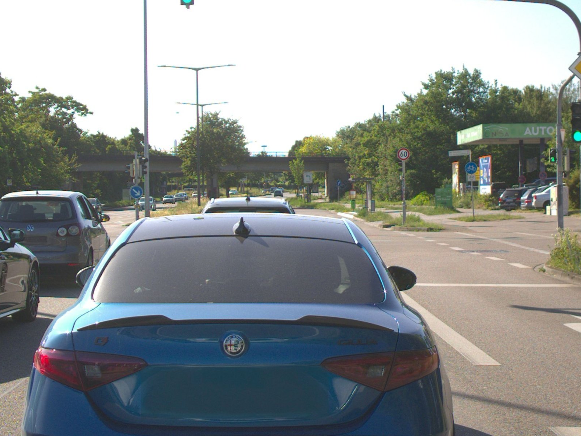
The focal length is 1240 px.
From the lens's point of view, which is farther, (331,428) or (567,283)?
(567,283)

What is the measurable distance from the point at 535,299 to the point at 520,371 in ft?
26.1

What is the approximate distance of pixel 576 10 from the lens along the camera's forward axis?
24.7m

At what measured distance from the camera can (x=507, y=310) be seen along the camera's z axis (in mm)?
16898

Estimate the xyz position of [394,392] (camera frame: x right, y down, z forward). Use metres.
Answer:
(0.40, 0.66, 4.75)

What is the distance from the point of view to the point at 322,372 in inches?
184

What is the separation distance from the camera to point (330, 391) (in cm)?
473

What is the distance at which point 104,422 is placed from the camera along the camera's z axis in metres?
4.72

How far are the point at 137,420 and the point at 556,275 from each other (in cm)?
1963

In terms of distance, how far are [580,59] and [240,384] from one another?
2107 cm

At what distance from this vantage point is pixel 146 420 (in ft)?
15.4

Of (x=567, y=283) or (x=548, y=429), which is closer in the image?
(x=548, y=429)

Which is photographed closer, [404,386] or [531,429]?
[404,386]

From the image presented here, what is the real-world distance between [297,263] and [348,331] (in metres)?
0.52

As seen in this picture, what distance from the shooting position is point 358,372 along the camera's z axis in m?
4.74

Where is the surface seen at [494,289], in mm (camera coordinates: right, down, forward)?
(3310, 1150, 20171)

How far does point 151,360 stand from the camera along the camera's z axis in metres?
4.68

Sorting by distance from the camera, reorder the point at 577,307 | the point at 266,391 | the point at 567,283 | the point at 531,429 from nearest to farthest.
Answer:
the point at 266,391, the point at 531,429, the point at 577,307, the point at 567,283

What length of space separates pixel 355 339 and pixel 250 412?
0.48m

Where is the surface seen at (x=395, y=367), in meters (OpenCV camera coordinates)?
(0.40, 0.57, 4.75)

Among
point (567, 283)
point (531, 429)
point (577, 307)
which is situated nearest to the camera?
point (531, 429)

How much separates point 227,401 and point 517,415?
4.49 m

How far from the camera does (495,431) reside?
8.09 metres
